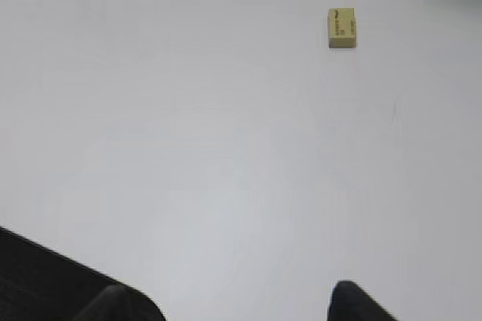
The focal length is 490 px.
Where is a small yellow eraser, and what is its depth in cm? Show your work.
Pixel: (342, 20)
Edge pixels: (328, 27), (355, 27)
Apparent span = 355 − 328 = 27 px
Real span ≈ 2.1 cm
Distance from the camera = focal length × real span / apparent span = 490 × 2.1 / 27 = 38.1 cm
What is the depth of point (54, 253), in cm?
35.6
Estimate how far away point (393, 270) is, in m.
0.331
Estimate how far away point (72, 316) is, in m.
1.013
